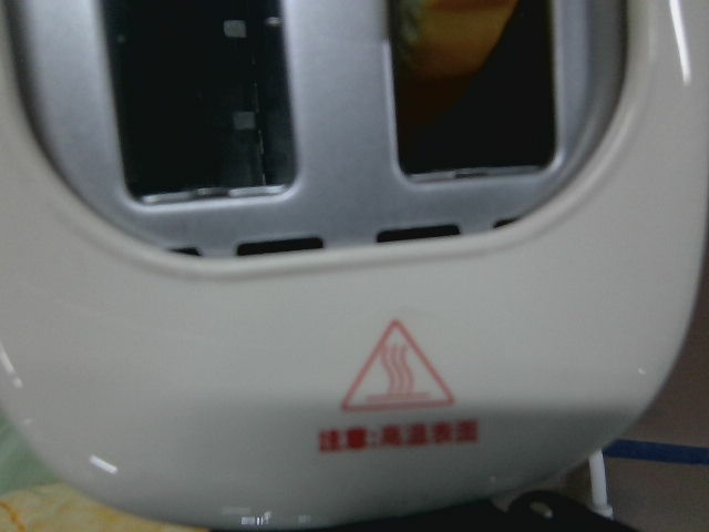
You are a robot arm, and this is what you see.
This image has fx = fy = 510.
**I'd like the distance from the camera to the point at 81,476. [m]**
0.08

**How far back from the lens is the point at 496,163? [m]**
0.09

**For this image, determine the depth of the point at 390,77. [m]**
0.08

**How far is the point at 275,317 from me, looking through this camera? [m]**
0.08

**What distance is the point at 31,57 from the camera at? [m]**
0.07

**Camera-to-point at 131,140 range? [m]**
0.08

